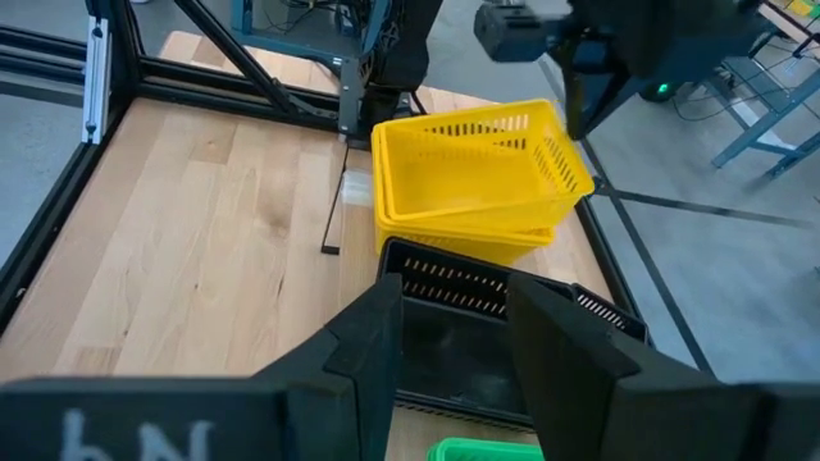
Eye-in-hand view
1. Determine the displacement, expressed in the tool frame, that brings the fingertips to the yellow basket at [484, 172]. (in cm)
Go 6.4 centimeters to the right, 3.8 centimeters down and 31.4 centimeters forward.
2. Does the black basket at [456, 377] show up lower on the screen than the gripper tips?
Yes.
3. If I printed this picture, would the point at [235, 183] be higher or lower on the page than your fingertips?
The point at [235, 183] is higher in the picture.
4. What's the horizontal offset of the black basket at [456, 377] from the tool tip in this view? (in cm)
It's 2.5 centimeters to the right.
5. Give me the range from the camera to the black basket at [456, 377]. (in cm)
31.7 centimeters, roughly.
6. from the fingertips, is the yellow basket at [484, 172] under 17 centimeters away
No.
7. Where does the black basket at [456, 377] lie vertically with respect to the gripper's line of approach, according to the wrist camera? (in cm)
Moving 16.2 centimeters down aligns it.
